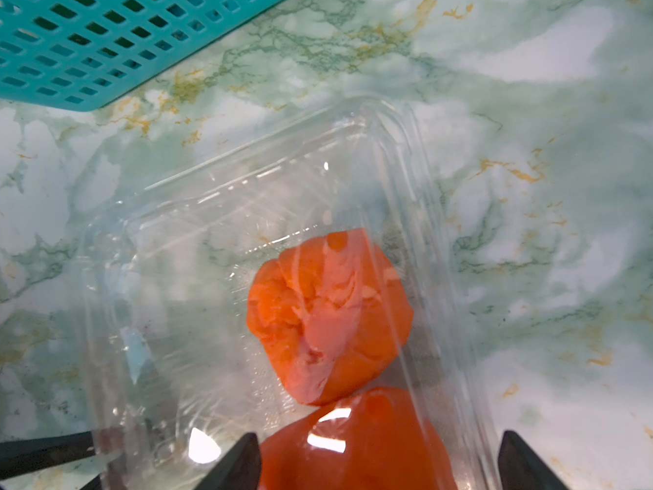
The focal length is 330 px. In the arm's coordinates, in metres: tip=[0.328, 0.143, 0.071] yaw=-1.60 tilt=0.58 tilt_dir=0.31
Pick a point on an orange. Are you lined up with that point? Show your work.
Orange: pixel (330, 314)
Spot straight below the gripper: (398, 388)
Offset right in the picture ≈ -0.021 m
Offset up in the picture ≈ 0.035 m
Picture right, in the arm's axes = (cos(yaw), sin(yaw)) = (cos(-1.60), sin(-1.60)) = (-0.029, -1.000)
Picture up, in the arm's axes = (-sin(yaw), cos(yaw)) = (1.000, -0.029)
Move = offset right × picture right + offset up × picture up = -0.021 × (-0.029, -1.000) + 0.035 × (1.000, -0.029) = (0.036, 0.020) m
Target = tip + move = (0.328, 0.143) + (0.036, 0.020) = (0.364, 0.163) m
Length of the move = √(0.036² + 0.020²) = 0.041 m
Lined up (within 0.02 m)? 0.041 ≥ 0.02, so no
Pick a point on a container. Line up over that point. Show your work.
Container: pixel (174, 251)
Spot straight below the gripper: (398, 388)
Offset right in the picture ≈ -0.132 m
Offset up in the picture ≈ 0.065 m
Picture right, in the arm's axes = (cos(yaw), sin(yaw)) = (cos(-1.60), sin(-1.60)) = (-0.029, -1.000)
Picture up, in the arm's axes = (-sin(yaw), cos(yaw)) = (1.000, -0.029)
Move = offset right × picture right + offset up × picture up = -0.132 × (-0.029, -1.000) + 0.065 × (1.000, -0.029) = (0.069, 0.130) m
Target = tip + move = (0.328, 0.143) + (0.069, 0.130) = (0.397, 0.273) m
Length of the move = √(0.069² + 0.130²) = 0.147 m
Lined up before moving (within 0.02 m)? 0.147 ≥ 0.02, so no
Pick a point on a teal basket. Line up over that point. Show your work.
Teal basket: pixel (51, 41)
Spot straight below the gripper: (398, 388)
Offset right in the picture ≈ -0.152 m
Offset up in the picture ≈ 0.148 m
Picture right, in the arm's axes = (cos(yaw), sin(yaw)) = (cos(-1.60), sin(-1.60)) = (-0.029, -1.000)
Picture up, in the arm's axes = (-sin(yaw), cos(yaw)) = (1.000, -0.029)
Move = offset right × picture right + offset up × picture up = -0.152 × (-0.029, -1.000) + 0.148 × (1.000, -0.029) = (0.152, 0.148) m
Target = tip + move = (0.328, 0.143) + (0.152, 0.148) = (0.480, 0.291) m
Length of the move = √(0.152² + 0.148²) = 0.212 m
Lined up before moving (within 0.02 m)? 0.212 ≥ 0.02, so no
